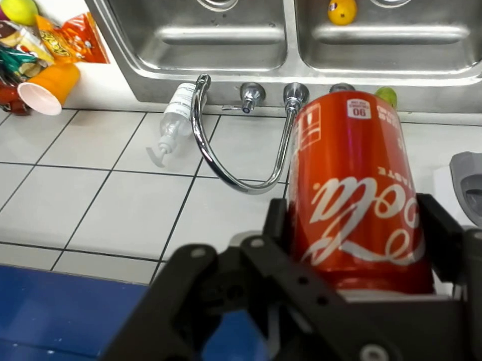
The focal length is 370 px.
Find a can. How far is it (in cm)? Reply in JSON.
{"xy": [355, 151], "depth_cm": 14.8}
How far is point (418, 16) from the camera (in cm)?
76.7
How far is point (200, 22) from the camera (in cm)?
86.4
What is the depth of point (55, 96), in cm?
80.8
